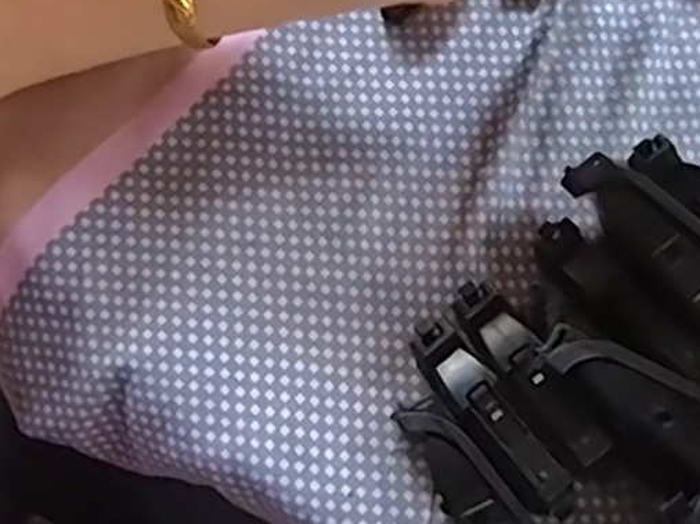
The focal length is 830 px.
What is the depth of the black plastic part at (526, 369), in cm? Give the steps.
Opposite edges: (464, 285), (594, 469)
True size ≈ 7.2 cm
Size in pixels = √((594 − 464)² + (469 − 285)²) = 225 px
Distance = focal length × true size / size in pixels = 830 × 7.2 / 225 = 26.6 cm
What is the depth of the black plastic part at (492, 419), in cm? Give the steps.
Opposite edges: (420, 329), (567, 513)
True size ≈ 7.5 cm
Size in pixels = √((567 − 420)² + (513 − 329)²) = 236 px
Distance = focal length × true size / size in pixels = 830 × 7.5 / 236 = 26.4 cm
